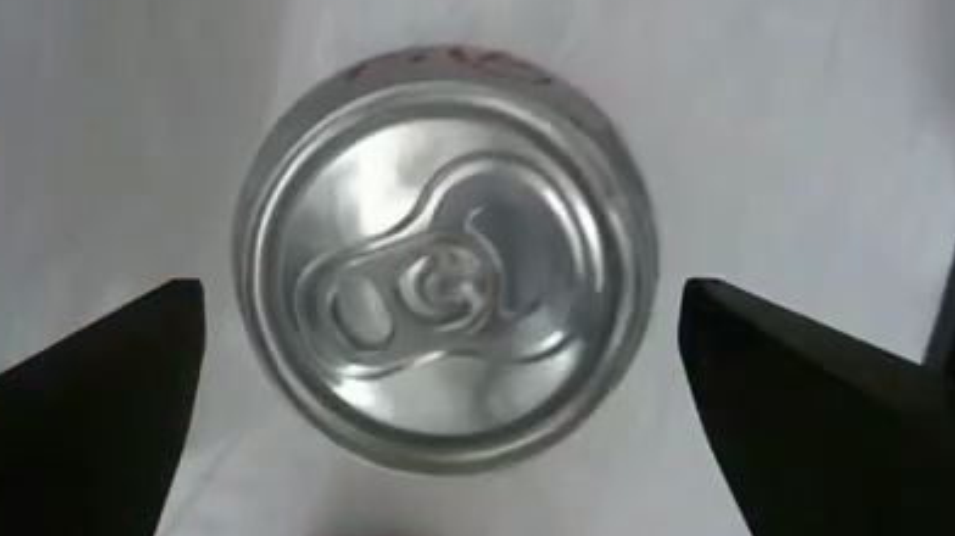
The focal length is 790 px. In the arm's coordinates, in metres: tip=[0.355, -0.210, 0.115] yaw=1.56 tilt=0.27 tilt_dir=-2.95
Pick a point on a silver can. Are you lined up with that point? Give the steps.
Silver can: pixel (449, 247)
Where the gripper would land: (424, 215)
Error right in the image ≈ 0.007 m
Error up in the image ≈ -0.009 m
Image right, in the arm's axes = (cos(yaw), sin(yaw)) = (cos(1.56), sin(1.56)) = (0.011, 1.000)
Image up, in the arm's axes = (-sin(yaw), cos(yaw)) = (-1.000, 0.011)
Move = error right × image right + error up × image up = 0.007 × (0.011, 1.000) + (-0.009) × (-1.000, 0.011) = (0.009, 0.007) m
Goal = tip + move = (0.355, -0.210) + (0.009, 0.007) = (0.364, -0.203) m
Distance to move = √(0.009² + 0.007²) = 0.011 m
Lined up (within 0.02 m)? 0.011 < 0.02, so yes
